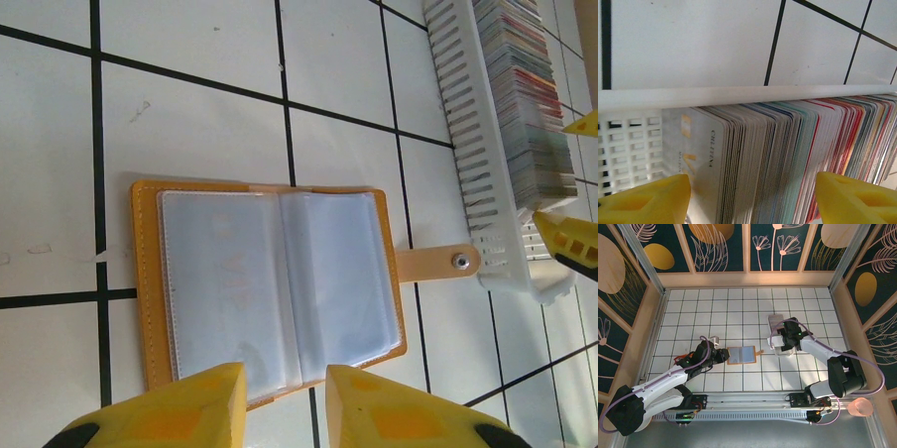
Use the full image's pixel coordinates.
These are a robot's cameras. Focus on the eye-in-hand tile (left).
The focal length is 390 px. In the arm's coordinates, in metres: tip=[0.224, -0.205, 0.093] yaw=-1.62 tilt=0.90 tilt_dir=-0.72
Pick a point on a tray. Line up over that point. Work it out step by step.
Tray: pixel (469, 148)
Where the gripper would land: (162, 358)
Error right in the image ≈ 0.230 m
Error up in the image ≈ 0.146 m
Image right, in the arm's axes = (cos(yaw), sin(yaw)) = (cos(-1.62), sin(-1.62)) = (-0.049, -0.999)
Image up, in the arm's axes = (-sin(yaw), cos(yaw)) = (0.999, -0.049)
Move = error right · image right + error up · image up = 0.230 · (-0.049, -0.999) + 0.146 · (0.999, -0.049) = (0.135, -0.237) m
Target = tip + move = (0.224, -0.205) + (0.135, -0.237) = (0.359, -0.442) m
Length of the move = √(0.135² + (-0.237)²) = 0.273 m
Already lined up (within 0.02 m)? 0.273 ≥ 0.02, so no
